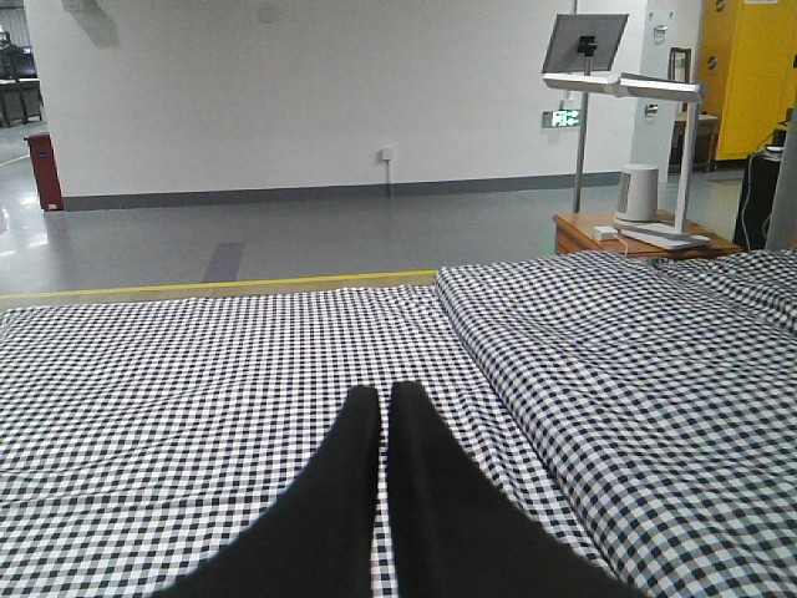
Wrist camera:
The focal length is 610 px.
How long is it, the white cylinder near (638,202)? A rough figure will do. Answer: approx. 0.2 m
